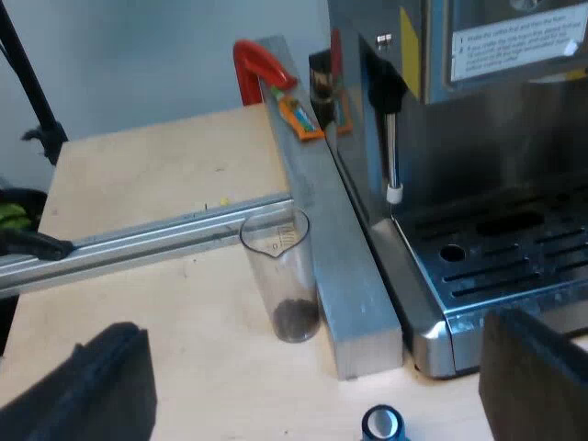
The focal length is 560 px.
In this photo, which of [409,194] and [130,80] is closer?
[409,194]

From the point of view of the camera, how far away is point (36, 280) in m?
0.540

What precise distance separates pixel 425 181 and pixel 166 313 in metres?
0.255

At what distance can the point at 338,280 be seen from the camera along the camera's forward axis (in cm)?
43.6

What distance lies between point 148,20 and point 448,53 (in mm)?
1034

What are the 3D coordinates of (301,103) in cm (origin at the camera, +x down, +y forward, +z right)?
(-15.2, 64.3, 0.1)

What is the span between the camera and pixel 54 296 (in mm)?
536

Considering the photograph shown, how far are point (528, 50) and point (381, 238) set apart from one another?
8.48 inches

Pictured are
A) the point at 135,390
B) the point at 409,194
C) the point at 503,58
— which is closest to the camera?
the point at 135,390

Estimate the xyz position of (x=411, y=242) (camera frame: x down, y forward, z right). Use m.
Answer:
(0.006, 0.449, 0.088)

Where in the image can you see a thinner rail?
(138, 241)

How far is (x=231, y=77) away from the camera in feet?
4.135

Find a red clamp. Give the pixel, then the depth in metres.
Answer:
[257,66], 0.707 metres

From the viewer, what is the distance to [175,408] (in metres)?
0.429

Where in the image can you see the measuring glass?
(280, 262)

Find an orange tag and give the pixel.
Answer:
(300, 118)

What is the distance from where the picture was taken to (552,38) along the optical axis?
0.271m

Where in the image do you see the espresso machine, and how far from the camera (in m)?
(478, 119), 0.432 m

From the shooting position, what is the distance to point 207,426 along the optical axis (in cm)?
41.5

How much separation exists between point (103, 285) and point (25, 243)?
0.265 ft

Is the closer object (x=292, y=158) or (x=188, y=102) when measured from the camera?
(x=292, y=158)

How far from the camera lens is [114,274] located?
549 millimetres

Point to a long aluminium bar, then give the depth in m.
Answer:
(354,284), 0.431 m
